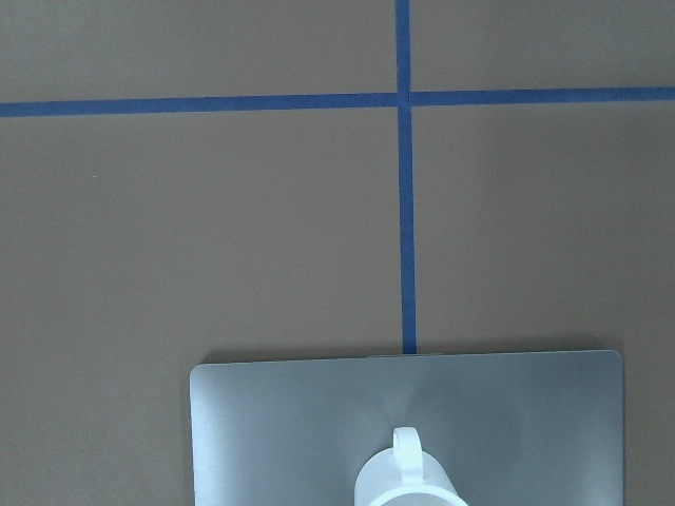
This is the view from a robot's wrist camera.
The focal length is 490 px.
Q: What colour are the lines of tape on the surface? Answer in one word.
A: Blue
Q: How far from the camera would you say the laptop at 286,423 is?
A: The laptop at 286,423 is at a depth of 346 mm.
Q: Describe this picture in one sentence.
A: A white mug sits on a flat silver-grey panel that looks like a closed laptop, on a grey-brown surface marked with crossing strips of tape.
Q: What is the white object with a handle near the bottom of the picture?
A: It is a white mug.
